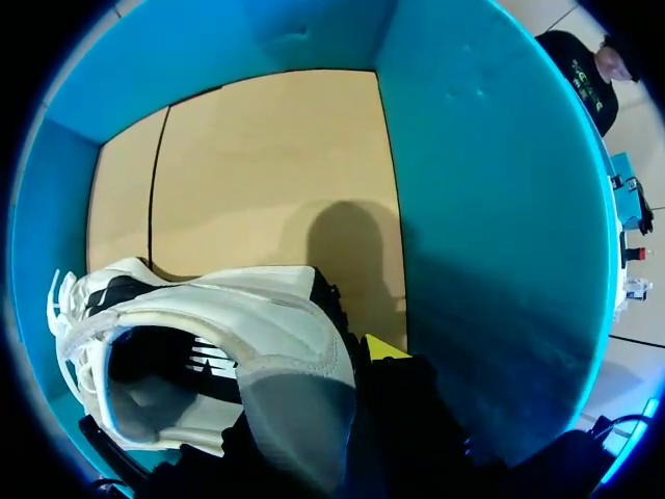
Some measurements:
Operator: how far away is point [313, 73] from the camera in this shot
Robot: approx. 14 cm
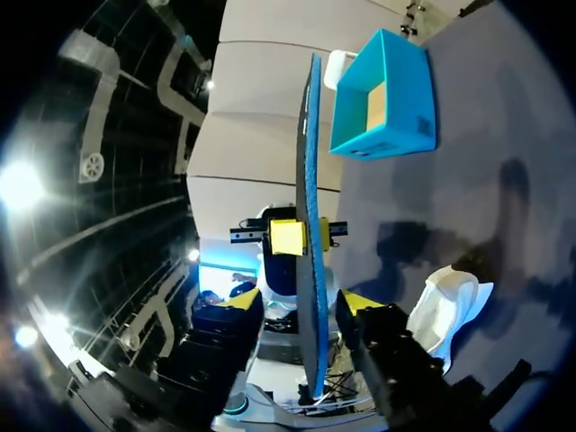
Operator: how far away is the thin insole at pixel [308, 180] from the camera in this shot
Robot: approx. 10 cm
